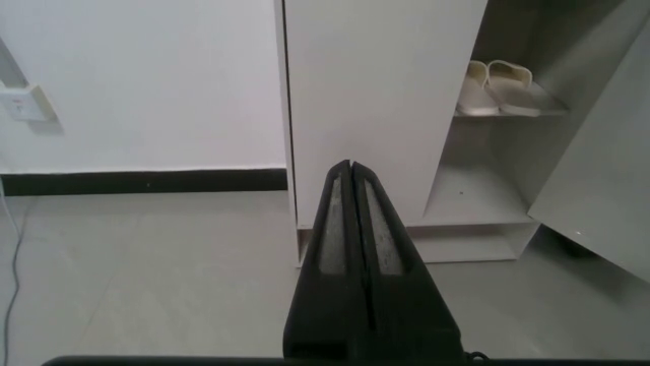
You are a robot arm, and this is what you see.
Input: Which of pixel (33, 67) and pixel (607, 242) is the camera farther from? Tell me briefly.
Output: pixel (33, 67)
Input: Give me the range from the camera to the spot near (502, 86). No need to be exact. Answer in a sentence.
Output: The camera is 0.65 meters from the spot near (502, 86).
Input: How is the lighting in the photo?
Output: Somewhat dim and flat
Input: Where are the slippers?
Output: The slippers are on a shelf inside the open cabinet.
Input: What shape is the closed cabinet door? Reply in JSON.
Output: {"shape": "rectangular"}
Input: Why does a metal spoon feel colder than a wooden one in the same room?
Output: Metal conducts heat away from your hand faster than wood does.
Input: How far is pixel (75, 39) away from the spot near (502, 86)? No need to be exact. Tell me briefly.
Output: Estimated: 0.88 meters.
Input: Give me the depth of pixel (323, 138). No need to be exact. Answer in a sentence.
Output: I'd estimate 0.53 meters.
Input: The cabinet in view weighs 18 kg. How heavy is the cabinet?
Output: 18 kg
